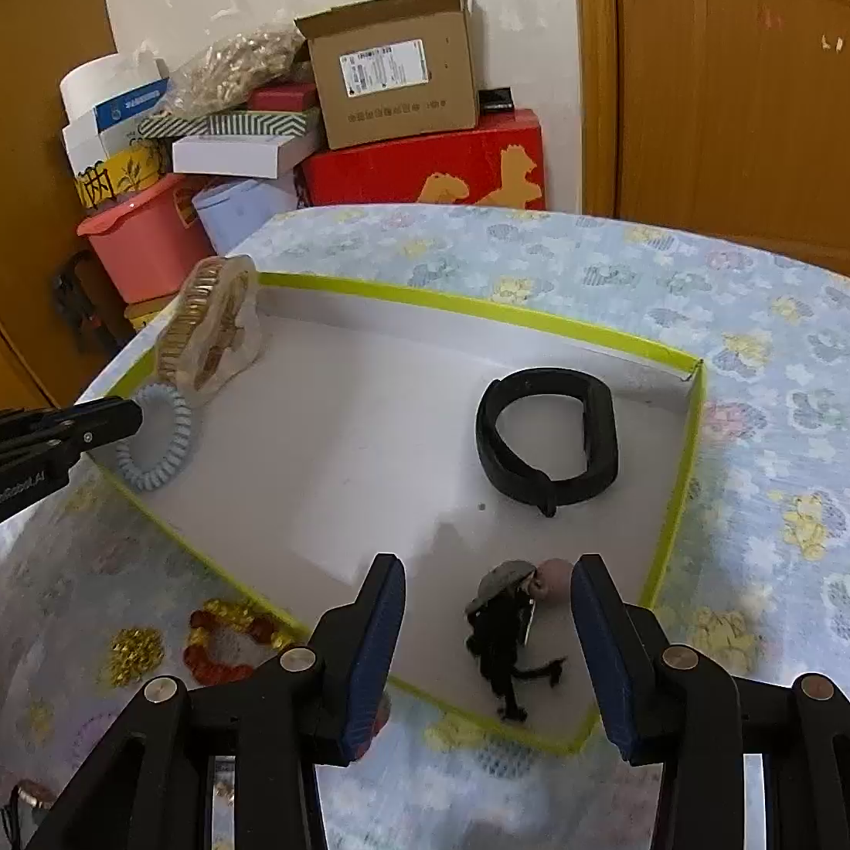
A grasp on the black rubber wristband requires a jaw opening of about 2.0 in.
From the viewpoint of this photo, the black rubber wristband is 6.7 in away.
